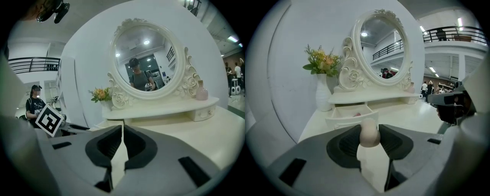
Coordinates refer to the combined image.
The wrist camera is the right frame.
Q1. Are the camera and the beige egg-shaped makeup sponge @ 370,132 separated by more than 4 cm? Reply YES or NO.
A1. YES

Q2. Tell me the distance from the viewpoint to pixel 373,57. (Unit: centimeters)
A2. approximately 552.7 cm

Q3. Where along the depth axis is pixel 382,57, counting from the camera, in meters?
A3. approximately 4.461 m

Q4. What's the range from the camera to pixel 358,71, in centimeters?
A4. approximately 32.3 cm

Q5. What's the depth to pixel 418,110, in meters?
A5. approximately 0.361 m

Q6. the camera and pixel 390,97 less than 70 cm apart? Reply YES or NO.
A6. YES

